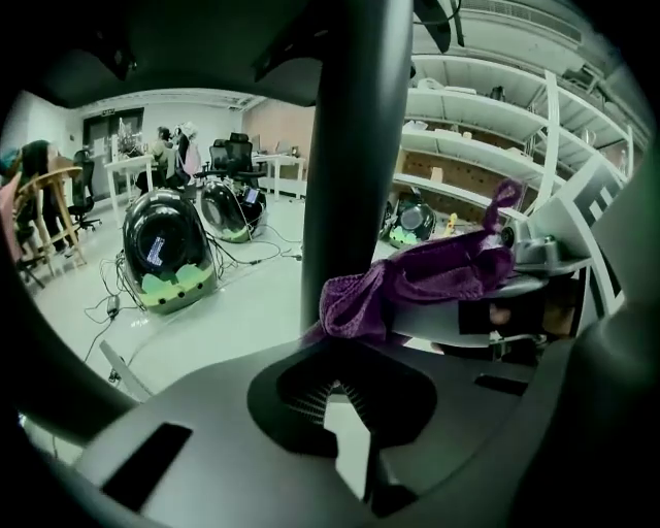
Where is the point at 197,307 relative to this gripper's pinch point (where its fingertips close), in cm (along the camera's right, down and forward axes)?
(-48.2, 11.5, 33.5)

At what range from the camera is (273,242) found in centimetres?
98.4

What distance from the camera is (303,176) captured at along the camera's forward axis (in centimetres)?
272.7

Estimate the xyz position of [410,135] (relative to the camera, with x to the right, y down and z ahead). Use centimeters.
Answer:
(69.2, -107.5, 103.0)

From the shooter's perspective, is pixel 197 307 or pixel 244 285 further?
pixel 244 285

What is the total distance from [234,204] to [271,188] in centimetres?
293.6

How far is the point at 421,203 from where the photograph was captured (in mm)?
1093

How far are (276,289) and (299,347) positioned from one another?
55.5cm

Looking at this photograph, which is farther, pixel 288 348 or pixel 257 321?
pixel 257 321

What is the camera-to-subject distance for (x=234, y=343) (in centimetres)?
37.4

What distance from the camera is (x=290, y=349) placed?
0.085 m

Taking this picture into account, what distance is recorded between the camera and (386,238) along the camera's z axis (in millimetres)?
1306

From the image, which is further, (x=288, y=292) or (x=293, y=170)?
(x=293, y=170)

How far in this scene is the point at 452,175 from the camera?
134.7 cm

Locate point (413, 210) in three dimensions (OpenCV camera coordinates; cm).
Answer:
(64.6, -39.0, 110.0)

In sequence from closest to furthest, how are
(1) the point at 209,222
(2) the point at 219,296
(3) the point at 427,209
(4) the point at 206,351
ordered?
(4) the point at 206,351, (2) the point at 219,296, (1) the point at 209,222, (3) the point at 427,209

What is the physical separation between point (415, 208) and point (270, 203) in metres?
1.986

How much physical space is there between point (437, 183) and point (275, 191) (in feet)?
7.506

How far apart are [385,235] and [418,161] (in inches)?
44.56

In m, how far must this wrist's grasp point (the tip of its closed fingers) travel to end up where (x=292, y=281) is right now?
0.578

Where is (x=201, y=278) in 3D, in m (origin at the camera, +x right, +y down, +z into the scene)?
(-0.439, 0.062, 0.442)

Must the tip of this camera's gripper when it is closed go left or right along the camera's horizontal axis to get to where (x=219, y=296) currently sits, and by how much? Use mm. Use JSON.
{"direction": "left", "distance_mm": 433}

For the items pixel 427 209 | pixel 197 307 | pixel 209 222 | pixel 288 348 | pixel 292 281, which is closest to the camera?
pixel 288 348

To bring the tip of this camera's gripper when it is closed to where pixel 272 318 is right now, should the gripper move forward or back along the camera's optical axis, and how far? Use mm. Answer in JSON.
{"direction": "forward", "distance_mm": 370}

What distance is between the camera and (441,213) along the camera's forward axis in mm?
1571

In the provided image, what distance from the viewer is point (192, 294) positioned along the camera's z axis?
423 mm

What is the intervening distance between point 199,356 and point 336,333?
471mm
